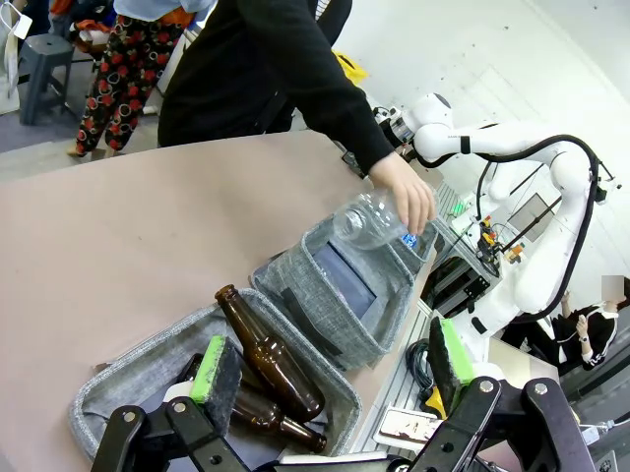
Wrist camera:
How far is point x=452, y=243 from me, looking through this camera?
85.7 inches

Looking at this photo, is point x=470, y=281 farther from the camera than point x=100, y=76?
yes

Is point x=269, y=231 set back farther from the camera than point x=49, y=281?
yes

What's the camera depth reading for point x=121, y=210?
19.1 inches

